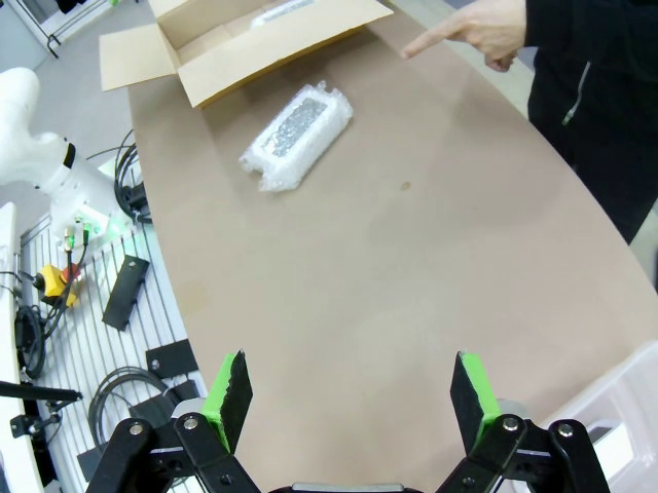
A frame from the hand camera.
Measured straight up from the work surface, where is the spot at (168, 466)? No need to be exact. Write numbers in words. Three hundred forty-three millimetres
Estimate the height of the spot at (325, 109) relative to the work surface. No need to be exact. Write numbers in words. Fifty-two millimetres
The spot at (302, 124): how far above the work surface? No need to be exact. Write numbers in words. Fifty-three millimetres
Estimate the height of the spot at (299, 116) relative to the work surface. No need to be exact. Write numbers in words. Fifty-four millimetres
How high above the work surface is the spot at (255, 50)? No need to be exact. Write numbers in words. One hundred twelve millimetres
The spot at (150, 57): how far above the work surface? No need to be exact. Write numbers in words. One hundred eleven millimetres
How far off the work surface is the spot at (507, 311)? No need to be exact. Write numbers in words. Zero millimetres
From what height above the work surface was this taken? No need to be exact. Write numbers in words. Four hundred forty-one millimetres
